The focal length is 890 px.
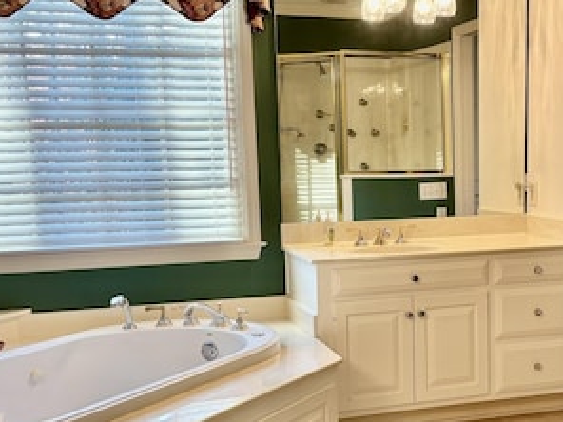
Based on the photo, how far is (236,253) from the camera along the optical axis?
13.9 ft

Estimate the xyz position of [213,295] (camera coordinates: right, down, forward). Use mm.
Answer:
(-313, 402, 4244)

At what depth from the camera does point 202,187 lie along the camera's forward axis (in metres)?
4.22

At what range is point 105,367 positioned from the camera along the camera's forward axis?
12.5 ft

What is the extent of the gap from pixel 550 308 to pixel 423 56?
56.2 inches

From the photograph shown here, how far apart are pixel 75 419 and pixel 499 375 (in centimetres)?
217

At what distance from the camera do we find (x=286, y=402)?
3169mm

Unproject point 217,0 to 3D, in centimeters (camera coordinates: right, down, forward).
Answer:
(-27, -92, 405)

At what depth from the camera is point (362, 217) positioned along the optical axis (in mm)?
4421

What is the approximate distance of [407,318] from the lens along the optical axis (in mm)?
3948

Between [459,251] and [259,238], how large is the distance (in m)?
0.96

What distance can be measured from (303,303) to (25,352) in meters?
1.21

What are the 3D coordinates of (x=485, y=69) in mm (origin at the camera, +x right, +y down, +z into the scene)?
(1061, -736, 4573)

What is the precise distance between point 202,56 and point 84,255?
104 centimetres

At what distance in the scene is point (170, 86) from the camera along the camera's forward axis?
4.16 meters

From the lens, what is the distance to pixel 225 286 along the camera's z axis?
14.0 ft

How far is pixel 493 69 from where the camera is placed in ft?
15.0

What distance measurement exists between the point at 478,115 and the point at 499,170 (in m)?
0.31
